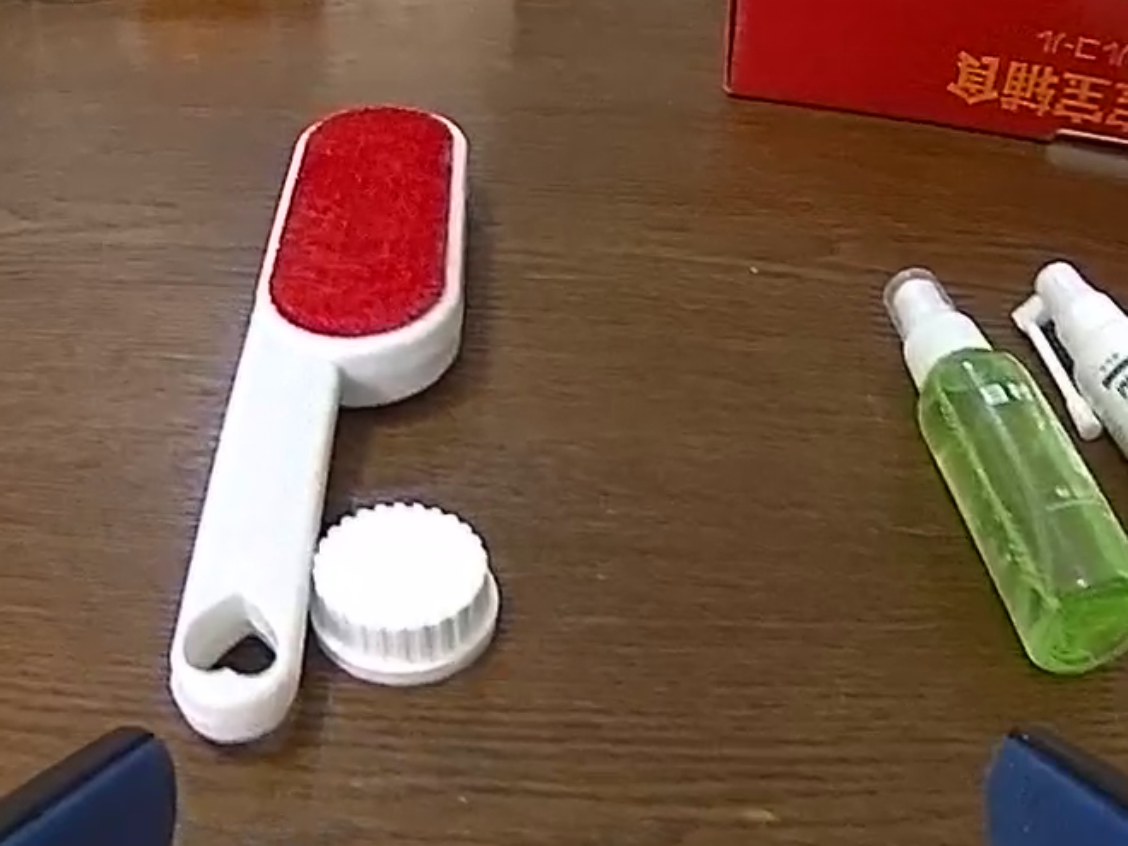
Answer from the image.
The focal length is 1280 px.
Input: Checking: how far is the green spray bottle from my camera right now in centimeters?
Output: 26.1
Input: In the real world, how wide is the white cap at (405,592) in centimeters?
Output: 3.9
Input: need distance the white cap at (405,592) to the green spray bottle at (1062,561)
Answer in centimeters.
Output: 14.0
